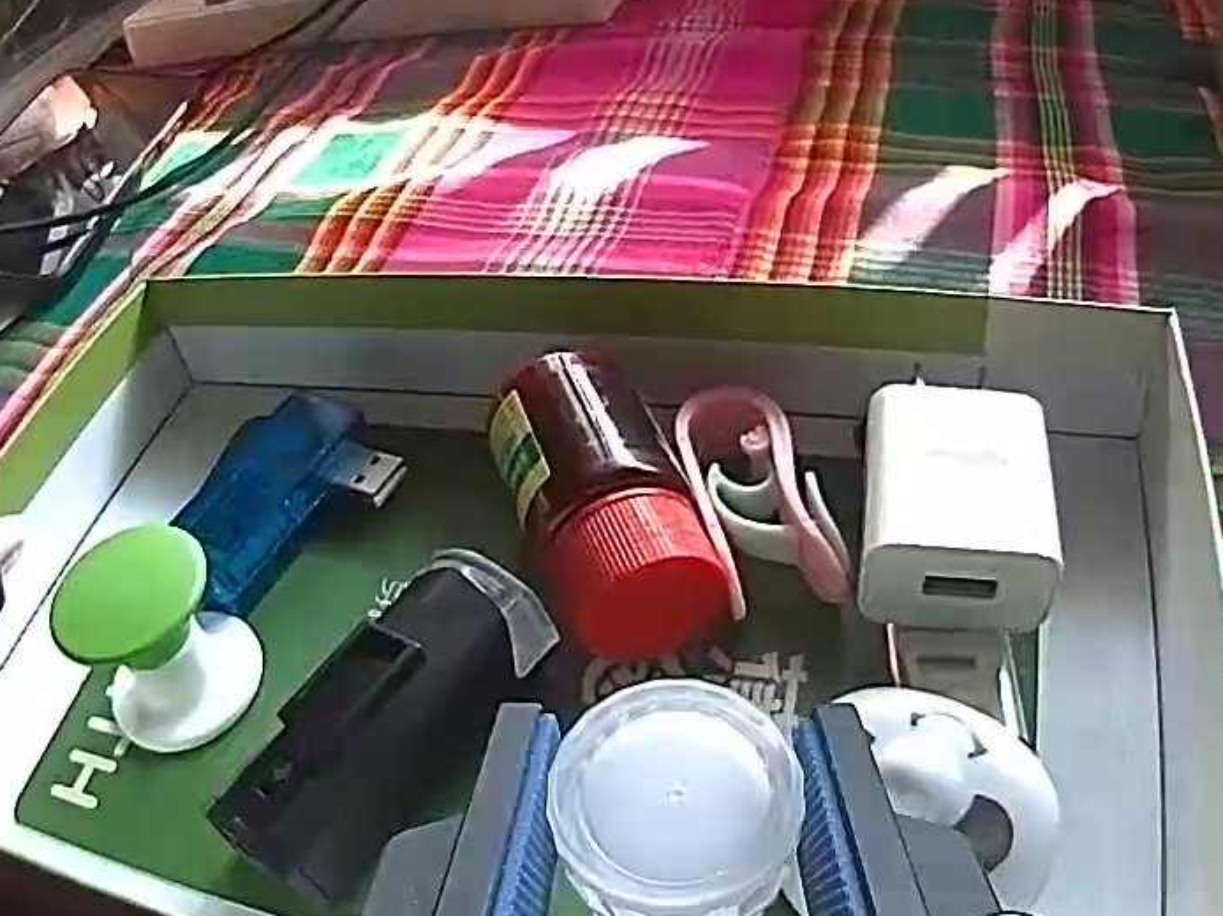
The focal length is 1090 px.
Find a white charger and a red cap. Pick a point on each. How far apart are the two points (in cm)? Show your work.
White charger: pixel (959, 545), depth ~ 16.7 cm
Red cap: pixel (637, 568), depth ~ 17.6 cm
Gap in the image plane ~ 5.1 cm
Depth gap = 17.6 - 16.7 = 0.9 cm
Total distance = sqrt(gap in the image plane**2 + depth gap**2) = sqrt(5.1**2 + 0.9**2) = 5.2 cm
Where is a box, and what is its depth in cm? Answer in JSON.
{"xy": [1126, 672], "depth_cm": 18.0}
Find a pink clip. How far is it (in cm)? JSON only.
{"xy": [744, 425], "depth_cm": 21.4}
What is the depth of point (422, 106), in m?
0.381
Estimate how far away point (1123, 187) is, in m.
0.295
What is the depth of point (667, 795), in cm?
11.0
